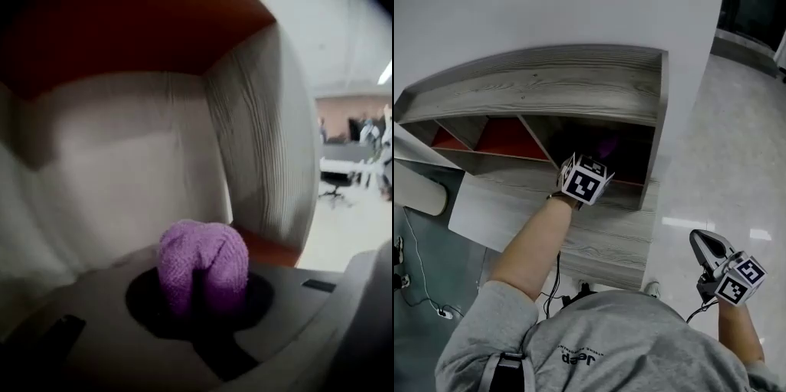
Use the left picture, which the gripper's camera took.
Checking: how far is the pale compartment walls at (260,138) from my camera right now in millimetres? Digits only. 117
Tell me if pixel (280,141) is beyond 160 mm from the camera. No
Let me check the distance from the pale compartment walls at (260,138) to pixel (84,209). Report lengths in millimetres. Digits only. 212
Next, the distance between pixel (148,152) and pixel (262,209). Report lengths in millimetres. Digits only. 168
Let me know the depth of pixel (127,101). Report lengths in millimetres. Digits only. 95
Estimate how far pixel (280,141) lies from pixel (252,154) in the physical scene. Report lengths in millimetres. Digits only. 38
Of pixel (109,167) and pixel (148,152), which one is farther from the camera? pixel (148,152)
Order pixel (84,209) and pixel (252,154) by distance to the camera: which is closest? pixel (84,209)
